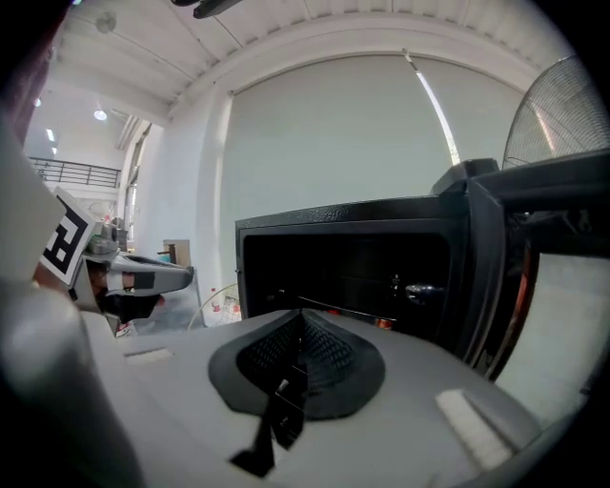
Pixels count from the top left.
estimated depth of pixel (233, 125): 110.8 cm
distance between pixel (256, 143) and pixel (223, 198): 54.4 cm
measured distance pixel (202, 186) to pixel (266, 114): 80.6 cm
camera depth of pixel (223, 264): 115.8 cm
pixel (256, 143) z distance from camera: 100.5 cm
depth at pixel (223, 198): 114.4 cm
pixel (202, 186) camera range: 102.0 cm
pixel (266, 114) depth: 97.4 cm
